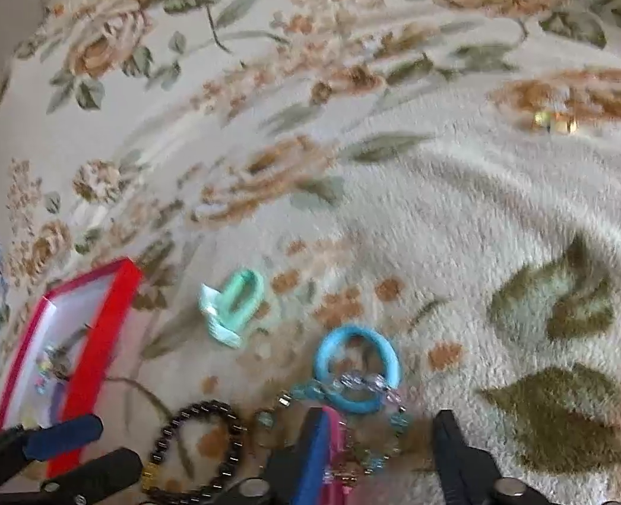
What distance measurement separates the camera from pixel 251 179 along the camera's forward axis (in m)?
0.307

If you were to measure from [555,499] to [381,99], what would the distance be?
1.056 feet

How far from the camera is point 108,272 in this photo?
332 millimetres

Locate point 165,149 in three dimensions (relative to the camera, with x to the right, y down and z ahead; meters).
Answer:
(-0.221, -0.161, 0.508)

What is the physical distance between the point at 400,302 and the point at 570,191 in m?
0.103

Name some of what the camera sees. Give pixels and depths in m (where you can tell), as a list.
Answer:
- clear bead chain [370, 385]
- flowery blanket [577, 249]: 0.124 m
- pink clip [332, 487]: 0.104 m

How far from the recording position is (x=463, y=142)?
21.0 centimetres

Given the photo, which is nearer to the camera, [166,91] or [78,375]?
[78,375]

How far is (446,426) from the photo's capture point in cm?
8.7

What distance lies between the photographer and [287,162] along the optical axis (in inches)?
11.64

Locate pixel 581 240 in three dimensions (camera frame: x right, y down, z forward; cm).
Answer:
(11.4, -1.1, 12.6)

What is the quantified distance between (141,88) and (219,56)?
132 millimetres

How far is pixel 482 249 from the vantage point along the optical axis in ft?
0.491

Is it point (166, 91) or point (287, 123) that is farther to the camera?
point (166, 91)

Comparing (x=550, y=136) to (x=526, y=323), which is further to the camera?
(x=550, y=136)

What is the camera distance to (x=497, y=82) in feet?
0.844

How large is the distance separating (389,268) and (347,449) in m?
0.086

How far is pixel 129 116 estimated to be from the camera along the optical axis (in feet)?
1.626
